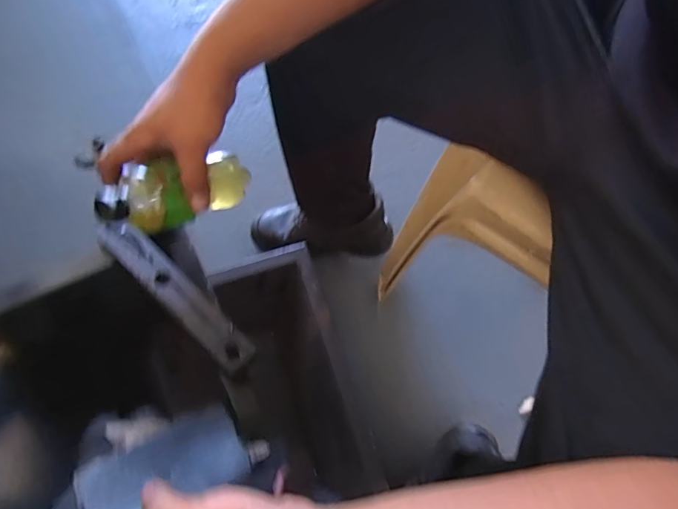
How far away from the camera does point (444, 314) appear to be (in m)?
0.905

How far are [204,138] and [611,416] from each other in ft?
1.213

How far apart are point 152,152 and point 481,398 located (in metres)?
0.715

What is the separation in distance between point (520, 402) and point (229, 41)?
2.512 feet

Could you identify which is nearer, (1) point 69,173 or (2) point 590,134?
(2) point 590,134

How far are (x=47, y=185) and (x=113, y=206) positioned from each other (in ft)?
2.917

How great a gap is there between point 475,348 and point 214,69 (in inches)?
28.24

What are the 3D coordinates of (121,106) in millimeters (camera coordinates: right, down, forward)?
(-635, -431, 1267)

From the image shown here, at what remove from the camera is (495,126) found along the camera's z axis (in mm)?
547

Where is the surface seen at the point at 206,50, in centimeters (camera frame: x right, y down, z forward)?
(-10.7, -16.5, 35.3)

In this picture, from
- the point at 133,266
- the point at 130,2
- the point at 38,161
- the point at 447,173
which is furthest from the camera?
the point at 130,2

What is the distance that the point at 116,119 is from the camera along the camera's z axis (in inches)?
48.90

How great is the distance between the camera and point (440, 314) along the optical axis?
35.66 inches

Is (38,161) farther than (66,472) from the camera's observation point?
Yes

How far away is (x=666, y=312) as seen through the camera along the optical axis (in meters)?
0.302

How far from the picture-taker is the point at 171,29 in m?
1.170

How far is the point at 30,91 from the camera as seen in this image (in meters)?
1.114

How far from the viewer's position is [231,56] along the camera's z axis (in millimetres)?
369

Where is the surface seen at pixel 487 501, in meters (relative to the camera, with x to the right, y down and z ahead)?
(0.086, 0.143, 0.257)

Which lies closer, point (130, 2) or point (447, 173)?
point (447, 173)

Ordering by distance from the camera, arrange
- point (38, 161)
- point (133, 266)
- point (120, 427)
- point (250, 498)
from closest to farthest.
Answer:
point (250, 498)
point (120, 427)
point (133, 266)
point (38, 161)

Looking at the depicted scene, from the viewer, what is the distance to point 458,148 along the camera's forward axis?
20.84 inches

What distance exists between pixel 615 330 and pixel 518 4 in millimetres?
372
